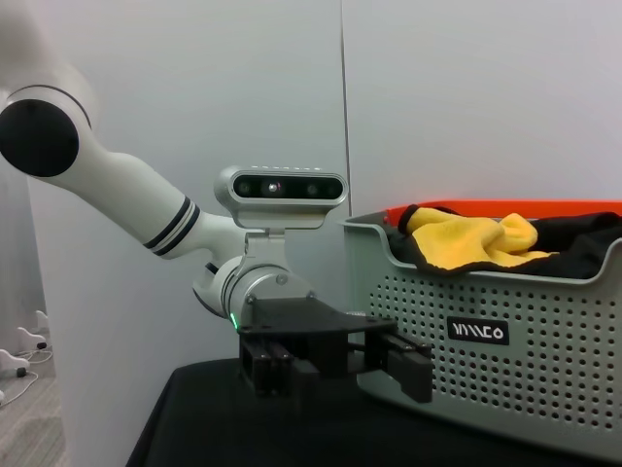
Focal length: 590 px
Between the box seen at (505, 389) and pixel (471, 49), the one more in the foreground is the box seen at (505, 389).
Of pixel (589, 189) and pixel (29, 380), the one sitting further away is pixel (29, 380).
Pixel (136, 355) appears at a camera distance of 767 millimeters.
